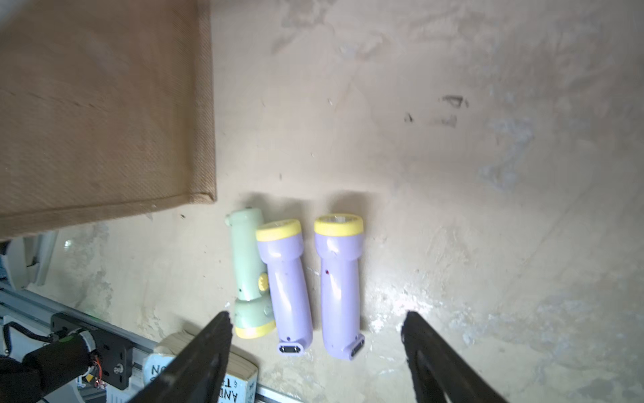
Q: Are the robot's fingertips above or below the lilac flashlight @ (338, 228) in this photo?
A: Below
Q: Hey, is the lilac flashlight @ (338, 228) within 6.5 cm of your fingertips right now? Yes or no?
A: No
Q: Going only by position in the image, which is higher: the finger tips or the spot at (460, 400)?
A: The finger tips
